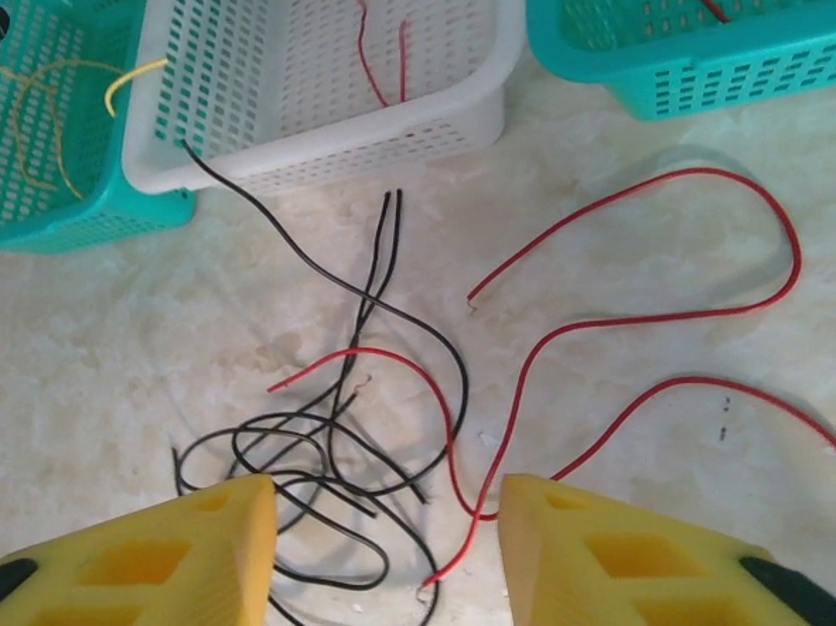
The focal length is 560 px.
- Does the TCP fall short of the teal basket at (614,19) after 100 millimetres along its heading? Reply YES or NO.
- YES
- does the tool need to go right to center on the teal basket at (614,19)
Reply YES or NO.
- YES
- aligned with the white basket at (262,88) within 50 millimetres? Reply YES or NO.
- NO
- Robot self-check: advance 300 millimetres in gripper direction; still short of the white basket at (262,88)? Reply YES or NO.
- YES
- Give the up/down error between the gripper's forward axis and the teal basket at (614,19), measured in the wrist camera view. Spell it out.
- seventy-seven millimetres up
